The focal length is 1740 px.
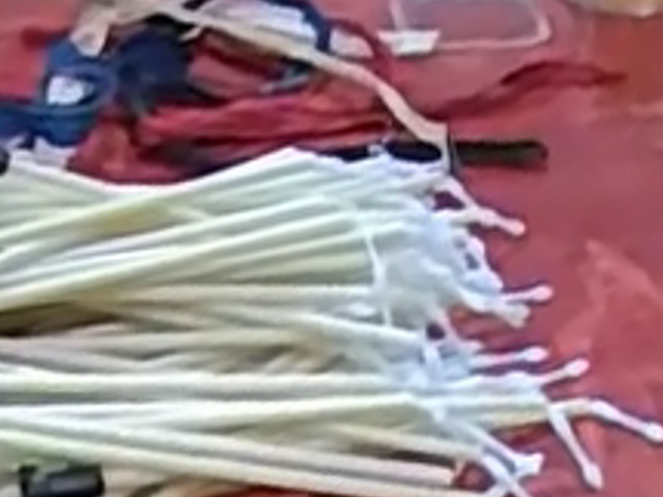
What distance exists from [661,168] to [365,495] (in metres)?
0.316

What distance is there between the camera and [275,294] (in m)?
0.593

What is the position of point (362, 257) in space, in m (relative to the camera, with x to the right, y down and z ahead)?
(0.011, 0.003, 0.594)

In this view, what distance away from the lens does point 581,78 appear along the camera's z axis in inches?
34.86

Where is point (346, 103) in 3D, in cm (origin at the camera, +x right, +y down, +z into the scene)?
(0.8, -7.2, 85.8)

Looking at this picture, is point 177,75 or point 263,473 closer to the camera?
point 263,473

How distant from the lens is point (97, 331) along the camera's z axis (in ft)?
1.916

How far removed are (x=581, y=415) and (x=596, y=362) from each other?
3.6 centimetres

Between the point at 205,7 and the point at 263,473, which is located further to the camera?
the point at 205,7

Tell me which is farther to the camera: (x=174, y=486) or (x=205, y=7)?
(x=205, y=7)

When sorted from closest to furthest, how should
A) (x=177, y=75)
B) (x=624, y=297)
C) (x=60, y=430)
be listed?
(x=60, y=430), (x=624, y=297), (x=177, y=75)

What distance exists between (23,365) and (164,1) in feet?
1.295

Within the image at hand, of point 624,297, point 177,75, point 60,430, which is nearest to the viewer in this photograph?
point 60,430

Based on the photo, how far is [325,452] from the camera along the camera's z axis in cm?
56.5

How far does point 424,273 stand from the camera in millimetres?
601

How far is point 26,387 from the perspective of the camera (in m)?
0.556

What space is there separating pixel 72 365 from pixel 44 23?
406mm

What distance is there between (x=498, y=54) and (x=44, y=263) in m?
0.404

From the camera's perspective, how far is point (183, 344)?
0.587m

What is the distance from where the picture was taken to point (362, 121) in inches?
33.19

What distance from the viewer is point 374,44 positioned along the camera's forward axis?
91.7cm

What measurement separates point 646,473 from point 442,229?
0.120m

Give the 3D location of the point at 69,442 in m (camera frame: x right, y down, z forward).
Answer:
(-0.080, 0.059, 0.539)
